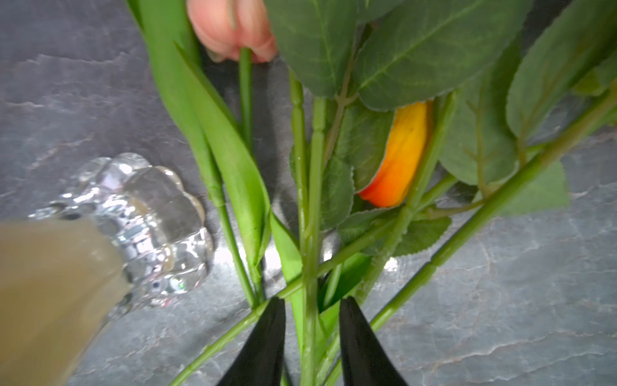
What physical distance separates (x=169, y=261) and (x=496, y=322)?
0.188 meters

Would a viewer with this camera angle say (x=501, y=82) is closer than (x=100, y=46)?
Yes

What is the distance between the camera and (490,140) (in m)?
0.075

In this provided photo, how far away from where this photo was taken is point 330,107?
0.246ft

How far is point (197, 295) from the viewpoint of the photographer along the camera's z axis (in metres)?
0.145

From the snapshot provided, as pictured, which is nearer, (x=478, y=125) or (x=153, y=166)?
(x=478, y=125)

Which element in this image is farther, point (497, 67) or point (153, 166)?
point (153, 166)

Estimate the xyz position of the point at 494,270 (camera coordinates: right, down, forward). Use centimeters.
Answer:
(9.7, 4.0, 11.3)

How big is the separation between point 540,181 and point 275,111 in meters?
0.120

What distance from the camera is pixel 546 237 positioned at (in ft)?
0.348

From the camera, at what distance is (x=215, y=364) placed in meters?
0.159

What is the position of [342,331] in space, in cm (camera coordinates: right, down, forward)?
(1.3, 5.3, 8.6)

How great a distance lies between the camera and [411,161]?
7.9 centimetres

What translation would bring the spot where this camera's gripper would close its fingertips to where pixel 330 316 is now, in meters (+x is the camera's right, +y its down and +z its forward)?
(0.010, 0.013, 0.019)

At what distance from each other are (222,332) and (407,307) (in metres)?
0.123

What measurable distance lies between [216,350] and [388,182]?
14.4 cm

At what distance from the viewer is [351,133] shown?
0.249 feet

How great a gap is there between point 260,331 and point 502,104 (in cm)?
10.8

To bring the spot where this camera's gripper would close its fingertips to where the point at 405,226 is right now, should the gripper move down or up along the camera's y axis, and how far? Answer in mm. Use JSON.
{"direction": "up", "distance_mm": 36}

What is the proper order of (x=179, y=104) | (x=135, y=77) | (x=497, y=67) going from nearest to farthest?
(x=497, y=67) → (x=179, y=104) → (x=135, y=77)

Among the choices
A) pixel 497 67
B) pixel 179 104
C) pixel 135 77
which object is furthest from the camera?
pixel 135 77

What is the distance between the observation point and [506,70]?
2.74 inches

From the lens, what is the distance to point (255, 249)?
12.0 centimetres

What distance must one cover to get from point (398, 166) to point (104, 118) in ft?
0.514

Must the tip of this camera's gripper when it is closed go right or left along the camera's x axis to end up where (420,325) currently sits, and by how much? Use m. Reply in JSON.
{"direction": "right", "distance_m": 0.065}

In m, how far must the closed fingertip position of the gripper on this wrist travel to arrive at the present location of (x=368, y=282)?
0.029

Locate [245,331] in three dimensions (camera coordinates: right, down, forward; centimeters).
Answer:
(-4.4, 9.1, 14.6)
